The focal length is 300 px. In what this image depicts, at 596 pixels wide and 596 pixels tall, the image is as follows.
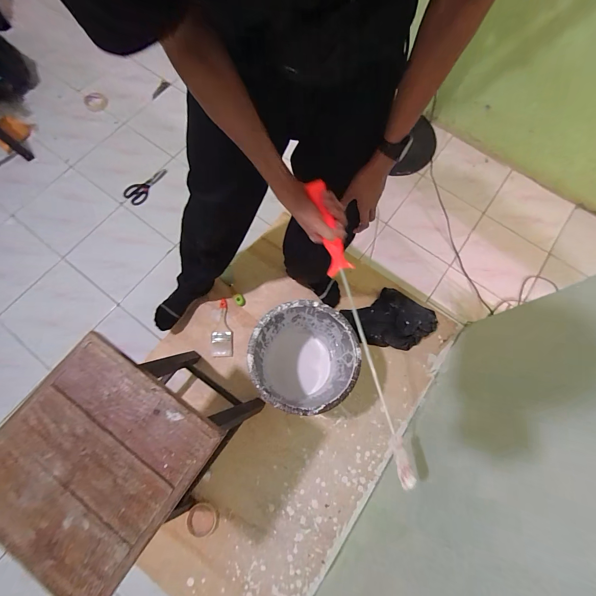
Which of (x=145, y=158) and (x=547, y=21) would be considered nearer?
(x=547, y=21)

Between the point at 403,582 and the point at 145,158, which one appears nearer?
the point at 403,582

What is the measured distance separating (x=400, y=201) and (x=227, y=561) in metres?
1.41

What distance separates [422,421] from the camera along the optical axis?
96.6 cm

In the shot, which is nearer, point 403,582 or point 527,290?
point 403,582

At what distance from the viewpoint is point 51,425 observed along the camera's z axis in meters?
0.48

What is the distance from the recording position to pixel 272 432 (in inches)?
39.48

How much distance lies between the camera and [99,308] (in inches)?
50.89

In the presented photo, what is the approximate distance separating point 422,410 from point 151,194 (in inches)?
51.57

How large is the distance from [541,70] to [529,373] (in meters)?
1.04

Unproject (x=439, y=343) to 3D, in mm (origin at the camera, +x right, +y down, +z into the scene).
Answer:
(514, 166, 1098)

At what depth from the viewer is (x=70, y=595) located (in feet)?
1.40

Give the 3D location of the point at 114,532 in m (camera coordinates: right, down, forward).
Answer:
(-0.272, 0.347, 0.448)

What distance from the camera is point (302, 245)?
1086 mm

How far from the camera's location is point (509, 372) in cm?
81.5

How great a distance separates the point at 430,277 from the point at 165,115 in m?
1.29

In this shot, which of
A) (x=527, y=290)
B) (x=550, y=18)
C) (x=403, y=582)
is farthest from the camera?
(x=527, y=290)

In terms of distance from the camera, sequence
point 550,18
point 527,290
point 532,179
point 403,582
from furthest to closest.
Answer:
1. point 532,179
2. point 527,290
3. point 550,18
4. point 403,582

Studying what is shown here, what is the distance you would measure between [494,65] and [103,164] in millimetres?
1538

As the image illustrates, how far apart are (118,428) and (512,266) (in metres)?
1.42

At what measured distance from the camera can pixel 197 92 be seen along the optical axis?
1.384 ft

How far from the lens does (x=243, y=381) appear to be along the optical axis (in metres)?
1.03

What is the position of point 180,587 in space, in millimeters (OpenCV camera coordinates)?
(-338, 830, 868)
